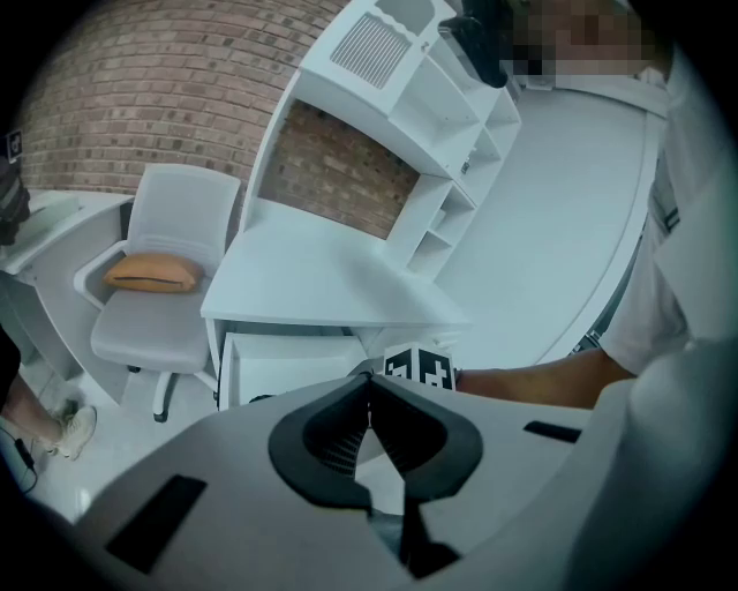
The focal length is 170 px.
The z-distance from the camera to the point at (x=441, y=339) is 69.1 cm.
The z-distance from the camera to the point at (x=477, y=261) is 109.2 cm.
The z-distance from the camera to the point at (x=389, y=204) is 93.9 cm.
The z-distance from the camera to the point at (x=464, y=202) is 80.8 cm.
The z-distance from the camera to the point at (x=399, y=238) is 88.9 cm.
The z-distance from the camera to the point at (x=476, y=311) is 107.2 cm.
